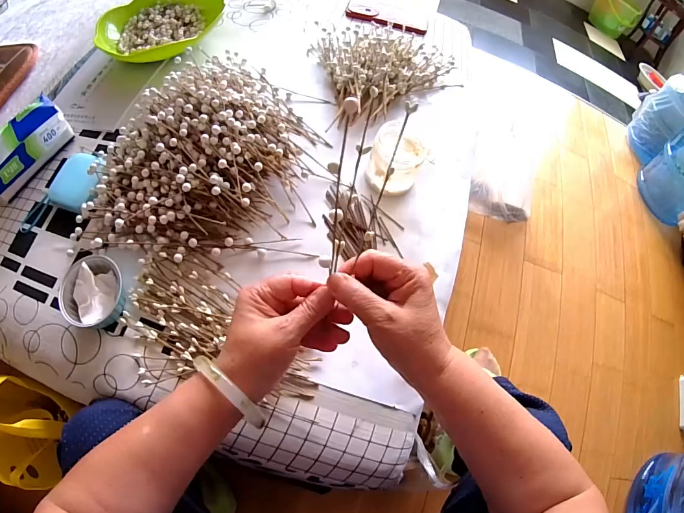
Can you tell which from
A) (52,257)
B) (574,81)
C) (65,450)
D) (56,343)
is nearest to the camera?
(65,450)

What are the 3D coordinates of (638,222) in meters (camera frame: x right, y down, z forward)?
(1.031, -0.146, 1.105)

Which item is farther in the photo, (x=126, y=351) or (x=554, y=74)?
(x=554, y=74)

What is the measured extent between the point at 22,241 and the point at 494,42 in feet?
6.01

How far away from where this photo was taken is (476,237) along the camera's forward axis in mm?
974

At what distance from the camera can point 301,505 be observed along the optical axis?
0.69m

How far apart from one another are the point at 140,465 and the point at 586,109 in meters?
1.76

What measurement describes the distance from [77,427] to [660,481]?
3.816 feet

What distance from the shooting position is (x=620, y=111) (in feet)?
4.67

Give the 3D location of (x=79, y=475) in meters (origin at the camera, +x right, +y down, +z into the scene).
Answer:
(-0.211, 0.167, 0.228)

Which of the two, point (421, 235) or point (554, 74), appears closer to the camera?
point (421, 235)

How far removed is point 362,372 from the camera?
41.0 centimetres

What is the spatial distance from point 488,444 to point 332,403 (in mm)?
168

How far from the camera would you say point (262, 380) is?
293 millimetres

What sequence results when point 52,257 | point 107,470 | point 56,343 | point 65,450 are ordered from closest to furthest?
point 107,470 → point 65,450 → point 56,343 → point 52,257

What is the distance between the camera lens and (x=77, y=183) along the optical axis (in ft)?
1.47

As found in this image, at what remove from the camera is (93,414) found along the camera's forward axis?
0.30 m

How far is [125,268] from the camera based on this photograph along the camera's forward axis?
16.27 inches

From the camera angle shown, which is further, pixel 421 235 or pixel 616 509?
pixel 616 509

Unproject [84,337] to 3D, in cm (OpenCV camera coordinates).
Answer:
(-29.5, 8.5, 37.8)

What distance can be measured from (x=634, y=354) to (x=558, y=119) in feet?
2.79

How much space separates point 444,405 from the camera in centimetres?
29.2

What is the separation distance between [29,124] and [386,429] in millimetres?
618
